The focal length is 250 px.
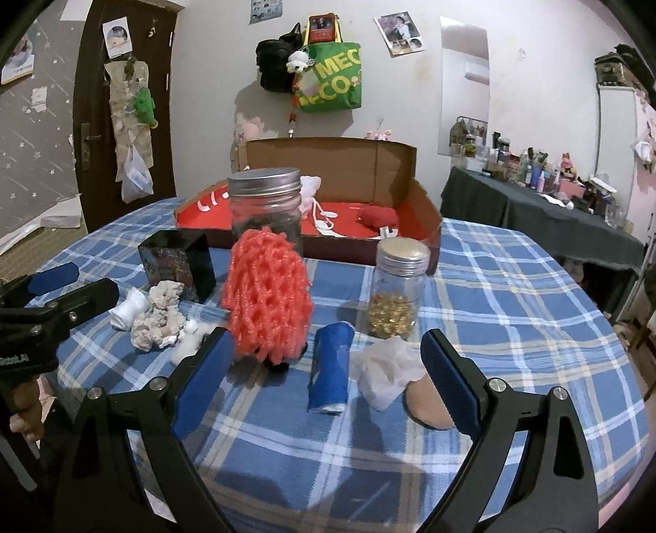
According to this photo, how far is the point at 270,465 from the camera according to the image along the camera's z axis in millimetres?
107

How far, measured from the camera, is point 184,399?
6.2cm

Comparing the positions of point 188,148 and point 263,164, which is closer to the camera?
point 263,164

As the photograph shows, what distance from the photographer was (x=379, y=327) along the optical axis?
0.662 feet

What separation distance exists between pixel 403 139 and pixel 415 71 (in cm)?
41.6

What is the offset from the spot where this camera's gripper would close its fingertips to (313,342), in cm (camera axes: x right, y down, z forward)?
(-1.1, 2.9, 6.9)

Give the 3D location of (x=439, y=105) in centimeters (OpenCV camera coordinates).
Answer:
(61.7, -84.6, 108.1)

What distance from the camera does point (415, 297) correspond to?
0.184 metres

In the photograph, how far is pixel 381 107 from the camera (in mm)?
1158

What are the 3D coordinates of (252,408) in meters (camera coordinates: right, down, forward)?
(-0.048, 0.097, 0.141)

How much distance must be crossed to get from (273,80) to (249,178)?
1.258m

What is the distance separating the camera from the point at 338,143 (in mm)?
471

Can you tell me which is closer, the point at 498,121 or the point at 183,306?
the point at 183,306

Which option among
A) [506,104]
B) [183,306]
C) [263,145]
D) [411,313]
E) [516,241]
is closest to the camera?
[411,313]

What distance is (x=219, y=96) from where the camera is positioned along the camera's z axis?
1242mm

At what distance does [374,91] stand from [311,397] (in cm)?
141.8

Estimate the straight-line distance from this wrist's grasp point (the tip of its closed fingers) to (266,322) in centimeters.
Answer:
3.3

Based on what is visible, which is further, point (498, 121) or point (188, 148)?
point (188, 148)

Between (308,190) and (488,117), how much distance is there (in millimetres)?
1336

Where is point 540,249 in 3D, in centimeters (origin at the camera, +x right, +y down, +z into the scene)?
(39.7, -2.2, 34.2)

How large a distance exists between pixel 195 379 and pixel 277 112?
59.22 inches

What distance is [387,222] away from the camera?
38.5cm

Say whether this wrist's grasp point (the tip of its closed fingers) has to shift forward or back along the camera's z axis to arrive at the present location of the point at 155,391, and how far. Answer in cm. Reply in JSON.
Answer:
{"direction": "back", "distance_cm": 7.0}

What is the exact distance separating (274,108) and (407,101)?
0.748m

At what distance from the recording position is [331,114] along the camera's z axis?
122.4cm

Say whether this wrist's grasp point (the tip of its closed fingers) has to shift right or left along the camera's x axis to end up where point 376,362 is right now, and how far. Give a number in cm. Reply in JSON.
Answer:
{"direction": "right", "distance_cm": 3.4}

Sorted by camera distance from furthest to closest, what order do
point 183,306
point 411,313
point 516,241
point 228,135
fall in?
point 228,135, point 516,241, point 183,306, point 411,313
